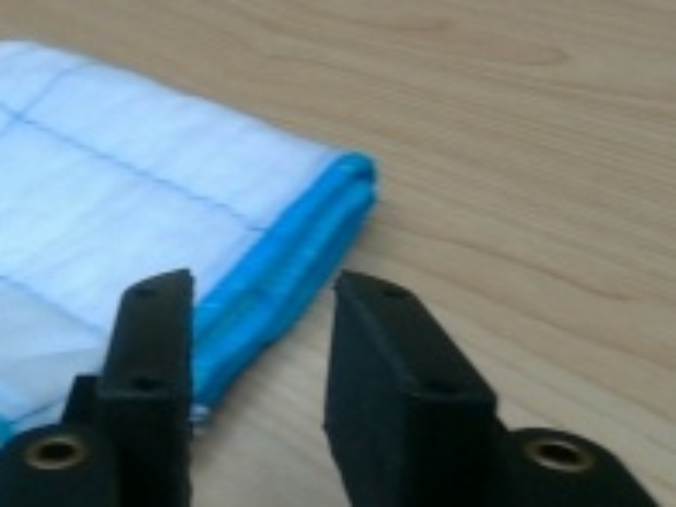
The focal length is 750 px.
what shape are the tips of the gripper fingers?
tapered and angular
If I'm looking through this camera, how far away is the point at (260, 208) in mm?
Measured from the camera, the point at (260, 208) is 188 millimetres away.
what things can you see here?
a folded white and blue cloth-like pad and a black two-fingered gripper over a light wood-grain surface.
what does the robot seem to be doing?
probably grasping or folding the item in front of it
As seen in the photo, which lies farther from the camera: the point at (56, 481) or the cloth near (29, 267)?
Looking at the point at (56, 481) and the cloth near (29, 267), the one further back is the cloth near (29, 267).
